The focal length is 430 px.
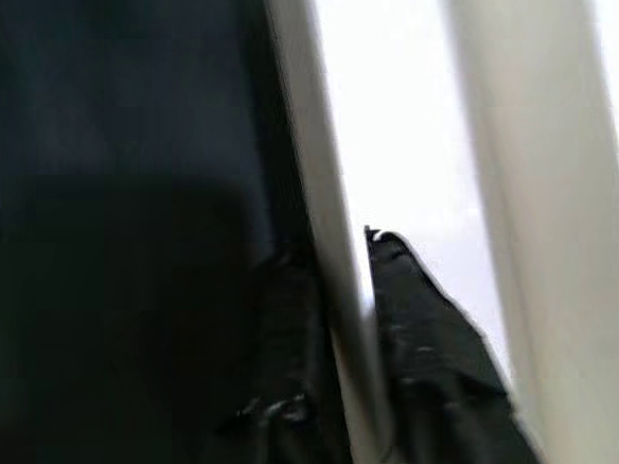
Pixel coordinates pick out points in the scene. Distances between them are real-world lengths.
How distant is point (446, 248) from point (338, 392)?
0.07 m

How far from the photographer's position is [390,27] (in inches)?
5.34

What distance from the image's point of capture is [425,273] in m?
0.07

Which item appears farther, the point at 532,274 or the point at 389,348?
the point at 532,274

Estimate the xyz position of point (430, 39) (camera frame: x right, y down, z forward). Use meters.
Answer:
(0.040, -0.064, 0.140)

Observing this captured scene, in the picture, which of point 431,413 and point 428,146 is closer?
point 431,413

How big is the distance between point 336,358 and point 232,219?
47 mm

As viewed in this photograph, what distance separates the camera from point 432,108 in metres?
0.14

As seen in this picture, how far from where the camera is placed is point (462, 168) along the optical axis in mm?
137

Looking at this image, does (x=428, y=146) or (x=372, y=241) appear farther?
(x=428, y=146)

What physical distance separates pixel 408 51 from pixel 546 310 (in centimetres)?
9.4

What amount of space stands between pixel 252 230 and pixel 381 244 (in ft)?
0.14

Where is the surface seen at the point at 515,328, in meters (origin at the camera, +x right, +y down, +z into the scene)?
(0.066, 0.031, 0.138)

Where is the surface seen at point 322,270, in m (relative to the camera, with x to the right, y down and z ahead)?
(0.002, 0.007, 0.081)

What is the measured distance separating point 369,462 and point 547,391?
8.9 centimetres

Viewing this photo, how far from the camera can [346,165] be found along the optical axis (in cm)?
7.3

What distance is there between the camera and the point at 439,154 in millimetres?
136

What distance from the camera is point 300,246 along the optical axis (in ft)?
0.27

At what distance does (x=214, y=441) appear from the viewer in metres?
0.06

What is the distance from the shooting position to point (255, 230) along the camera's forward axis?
0.363ft

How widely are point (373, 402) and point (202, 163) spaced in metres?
0.07
